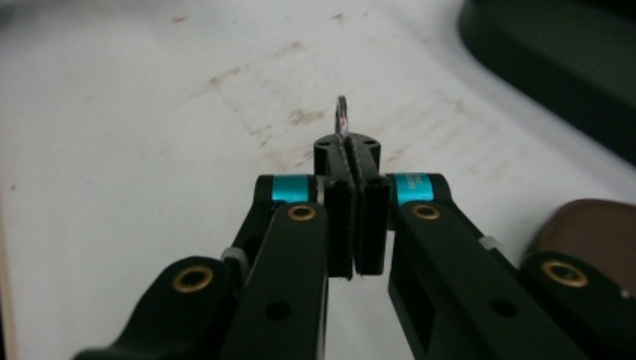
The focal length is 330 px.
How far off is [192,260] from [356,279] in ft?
0.331

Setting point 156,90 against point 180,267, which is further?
point 156,90

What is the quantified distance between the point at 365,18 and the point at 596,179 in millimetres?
197

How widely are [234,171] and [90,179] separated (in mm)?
84

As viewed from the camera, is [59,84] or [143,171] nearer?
[143,171]

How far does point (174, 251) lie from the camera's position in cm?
16.1

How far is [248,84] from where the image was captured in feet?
0.747

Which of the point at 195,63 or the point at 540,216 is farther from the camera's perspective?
the point at 195,63

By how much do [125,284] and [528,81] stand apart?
25.8cm

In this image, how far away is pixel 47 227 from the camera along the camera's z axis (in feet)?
0.559

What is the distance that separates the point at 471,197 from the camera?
0.172 meters

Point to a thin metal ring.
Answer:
(342, 114)

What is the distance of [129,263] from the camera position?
0.158m

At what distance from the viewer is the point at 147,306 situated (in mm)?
53

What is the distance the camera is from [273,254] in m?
0.063

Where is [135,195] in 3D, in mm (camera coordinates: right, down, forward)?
(-101, 9, 180)

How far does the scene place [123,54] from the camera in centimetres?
25.3

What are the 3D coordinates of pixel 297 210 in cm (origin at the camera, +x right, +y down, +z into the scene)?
(-0.5, 0.7, 7.8)
